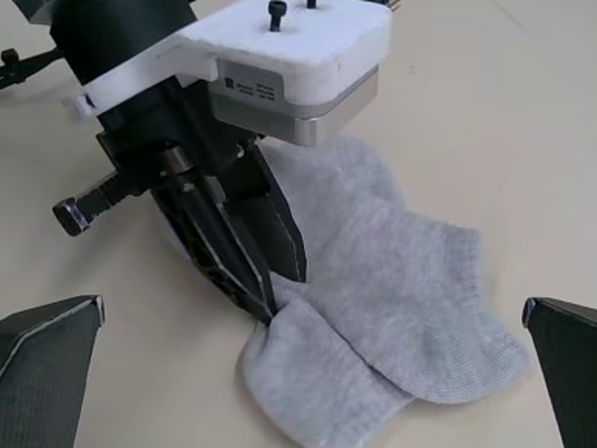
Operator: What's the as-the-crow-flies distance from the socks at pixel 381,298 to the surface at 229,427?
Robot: ~82 millimeters
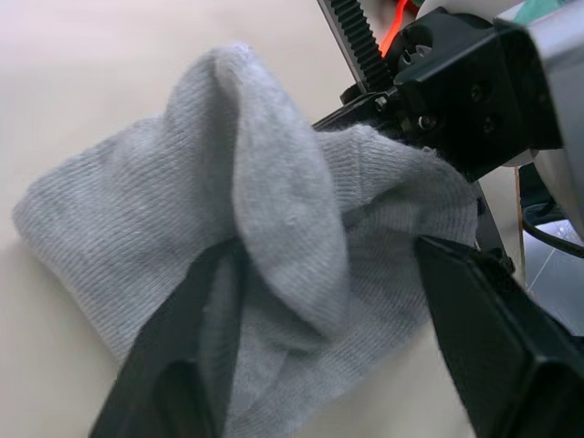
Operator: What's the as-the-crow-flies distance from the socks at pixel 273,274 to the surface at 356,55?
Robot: ~77 millimeters
